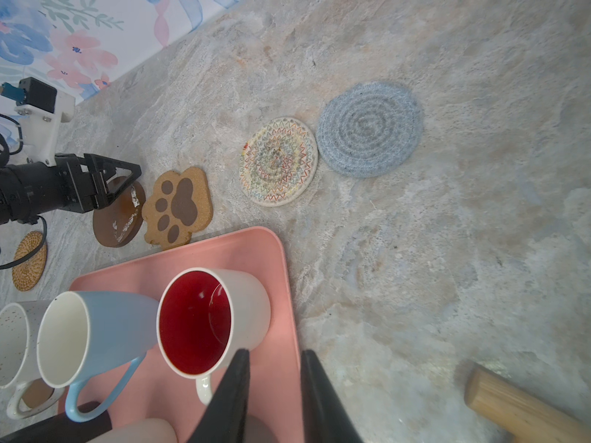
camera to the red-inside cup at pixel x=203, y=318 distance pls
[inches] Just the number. 10.9
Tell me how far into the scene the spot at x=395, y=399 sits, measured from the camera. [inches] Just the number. 8.9
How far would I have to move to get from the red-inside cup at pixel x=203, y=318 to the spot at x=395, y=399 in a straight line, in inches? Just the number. 8.1
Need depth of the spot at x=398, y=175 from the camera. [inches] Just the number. 10.4
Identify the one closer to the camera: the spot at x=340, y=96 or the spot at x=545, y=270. spot at x=545, y=270
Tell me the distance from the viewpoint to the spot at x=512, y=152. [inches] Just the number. 9.4
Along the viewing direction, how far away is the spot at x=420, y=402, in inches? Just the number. 8.7
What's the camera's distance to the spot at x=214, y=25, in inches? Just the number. 16.0
